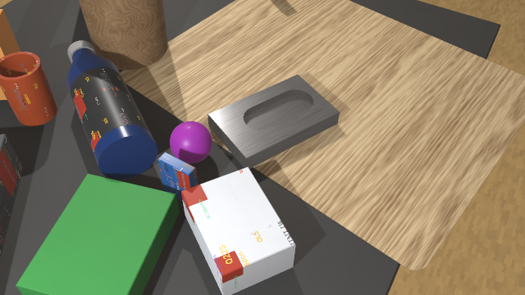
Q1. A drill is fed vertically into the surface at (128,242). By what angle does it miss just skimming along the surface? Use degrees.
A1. 90°

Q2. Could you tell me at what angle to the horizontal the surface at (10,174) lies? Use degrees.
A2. 90°

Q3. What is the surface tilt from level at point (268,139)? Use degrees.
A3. 0°

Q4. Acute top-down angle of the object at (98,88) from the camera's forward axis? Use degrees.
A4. 29°

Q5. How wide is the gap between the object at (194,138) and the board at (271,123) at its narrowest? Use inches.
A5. 0.6 in

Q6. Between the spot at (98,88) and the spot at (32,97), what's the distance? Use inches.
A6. 3.0 in

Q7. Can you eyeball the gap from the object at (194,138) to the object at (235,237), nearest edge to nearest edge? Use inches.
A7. 1.8 in

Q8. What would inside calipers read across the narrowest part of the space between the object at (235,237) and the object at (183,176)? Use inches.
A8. 0.2 in

